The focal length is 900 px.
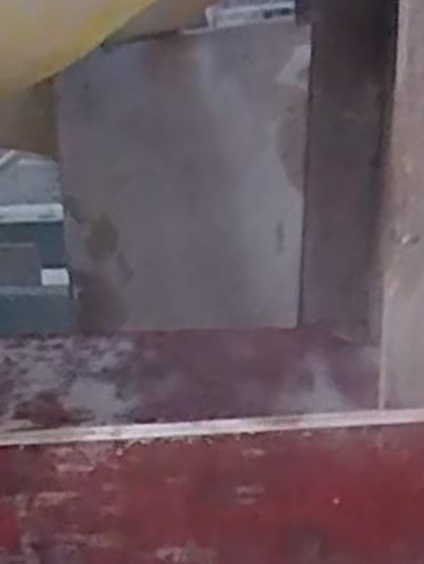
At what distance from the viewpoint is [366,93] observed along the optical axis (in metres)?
0.873

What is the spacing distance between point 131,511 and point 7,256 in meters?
0.914

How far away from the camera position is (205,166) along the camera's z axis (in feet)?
3.453

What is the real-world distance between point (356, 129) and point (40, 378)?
15.55 inches

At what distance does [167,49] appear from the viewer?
3.144ft

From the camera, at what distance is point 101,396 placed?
857mm

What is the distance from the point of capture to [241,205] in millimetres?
1101

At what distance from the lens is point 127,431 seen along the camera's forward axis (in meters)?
0.585

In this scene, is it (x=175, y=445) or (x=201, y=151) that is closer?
(x=175, y=445)

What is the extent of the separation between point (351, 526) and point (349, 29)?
0.466m

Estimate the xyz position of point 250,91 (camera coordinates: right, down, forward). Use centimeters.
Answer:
(4.4, -22.2, 106.3)

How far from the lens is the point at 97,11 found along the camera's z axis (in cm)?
55.0

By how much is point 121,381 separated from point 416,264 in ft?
1.155

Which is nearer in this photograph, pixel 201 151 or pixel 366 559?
pixel 366 559

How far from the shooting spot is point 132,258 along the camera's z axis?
1016mm

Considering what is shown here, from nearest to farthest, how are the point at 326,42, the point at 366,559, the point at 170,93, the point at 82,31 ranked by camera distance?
the point at 82,31
the point at 366,559
the point at 326,42
the point at 170,93

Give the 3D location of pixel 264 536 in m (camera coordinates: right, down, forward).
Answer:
(0.036, 0.175, 0.618)

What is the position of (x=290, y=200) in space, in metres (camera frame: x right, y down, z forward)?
(0.097, -0.102, 1.145)

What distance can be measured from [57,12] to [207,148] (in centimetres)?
50.1

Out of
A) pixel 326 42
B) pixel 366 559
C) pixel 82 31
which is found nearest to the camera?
pixel 82 31

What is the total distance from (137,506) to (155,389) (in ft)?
0.879

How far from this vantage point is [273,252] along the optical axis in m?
1.144
